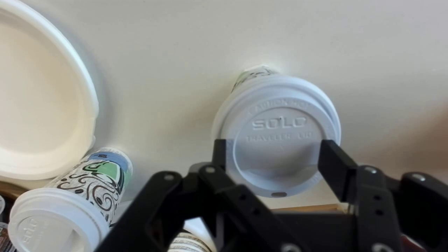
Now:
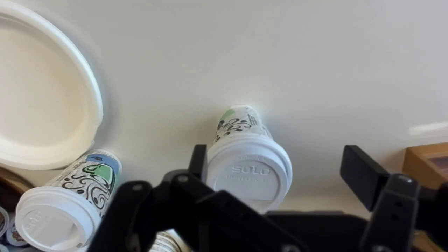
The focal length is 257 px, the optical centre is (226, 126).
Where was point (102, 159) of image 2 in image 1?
[106, 156]
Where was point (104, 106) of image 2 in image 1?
[101, 96]
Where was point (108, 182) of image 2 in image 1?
[115, 181]
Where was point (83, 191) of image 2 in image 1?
[82, 190]
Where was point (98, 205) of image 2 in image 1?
[102, 206]
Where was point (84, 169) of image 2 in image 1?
[84, 168]
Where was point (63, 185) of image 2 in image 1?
[59, 186]
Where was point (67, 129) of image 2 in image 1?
[65, 129]
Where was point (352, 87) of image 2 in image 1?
[391, 20]
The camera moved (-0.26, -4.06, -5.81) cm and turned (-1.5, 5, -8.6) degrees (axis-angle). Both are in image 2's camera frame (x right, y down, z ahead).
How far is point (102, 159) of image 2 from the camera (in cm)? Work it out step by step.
In image 1: (106, 156)
Lens distortion: small
Corrected for the turn = (106, 156) rotated by (1.5, -5, 8.6) degrees = (75, 130)
Disparity in y = 130 - 159 = -29 px
Pixels from centre = 130 - 126 = 4 px
Depth = (focal length * move down - pixels from centre * move ahead) / disparity = (257 * (-4.06) - 4 * (-5.81)) / (-29) = (-1043.42 - (-23.24)) / (-29) = -1020.18 / (-29) = 35.2 cm
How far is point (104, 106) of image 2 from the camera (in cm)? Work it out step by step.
In image 1: (101, 96)
Lens distortion: small
Corrected for the turn = (101, 96) rotated by (1.5, -5, 8.6) degrees = (78, 67)
Disparity in y = 67 - 106 = -39 px
Pixels from centre = 67 - 126 = -59 px
Depth = (focal length * move down - pixels from centre * move ahead) / disparity = (257 * (-4.06) - (-59) * (-5.81)) / (-39) = (-1043.42 - 342.79) / (-39) = -1386.21 / (-39) = 35.5 cm
